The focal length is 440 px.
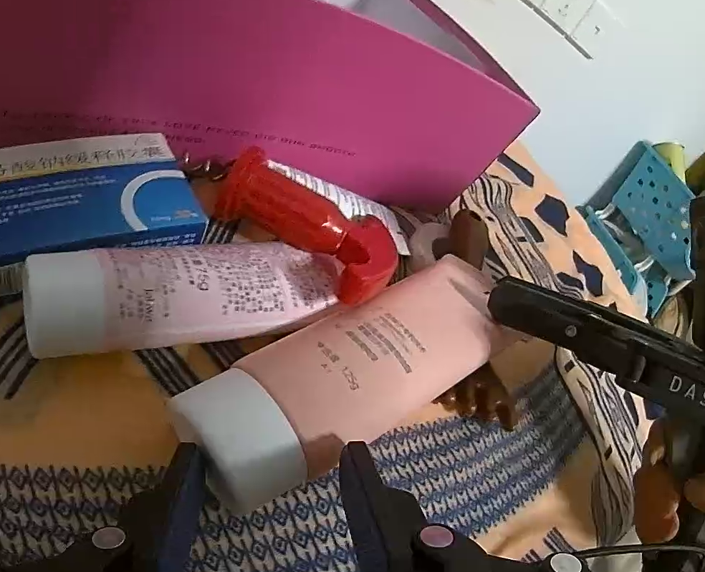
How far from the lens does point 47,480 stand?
0.315 feet

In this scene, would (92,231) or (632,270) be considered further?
(632,270)

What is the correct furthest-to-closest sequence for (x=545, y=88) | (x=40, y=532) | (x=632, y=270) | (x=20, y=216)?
(x=632, y=270)
(x=545, y=88)
(x=20, y=216)
(x=40, y=532)

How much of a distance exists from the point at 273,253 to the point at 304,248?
17mm

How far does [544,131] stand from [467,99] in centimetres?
56.8

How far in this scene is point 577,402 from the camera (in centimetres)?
26.0

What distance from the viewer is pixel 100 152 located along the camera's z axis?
5.92 inches

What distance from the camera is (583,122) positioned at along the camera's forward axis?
0.689 metres

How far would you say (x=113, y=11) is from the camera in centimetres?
12.0

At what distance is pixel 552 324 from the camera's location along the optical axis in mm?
172

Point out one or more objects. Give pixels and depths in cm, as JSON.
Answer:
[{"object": "salmon-pink tube", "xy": [366, 360], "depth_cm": 14.3}, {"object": "blue carton", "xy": [51, 210], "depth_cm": 12.3}, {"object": "paler pink tube", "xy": [163, 303], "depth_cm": 12.5}]

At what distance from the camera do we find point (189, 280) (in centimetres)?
13.4

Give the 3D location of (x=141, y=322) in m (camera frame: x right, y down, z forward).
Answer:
(-0.062, 0.010, 0.120)

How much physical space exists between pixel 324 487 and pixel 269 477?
0.038 meters

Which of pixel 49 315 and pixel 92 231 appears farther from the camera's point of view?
pixel 92 231

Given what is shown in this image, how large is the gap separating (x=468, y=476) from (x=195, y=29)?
216 mm

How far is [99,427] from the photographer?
11.5 cm

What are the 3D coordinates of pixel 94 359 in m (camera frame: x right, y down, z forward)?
(-0.085, 0.023, 0.127)
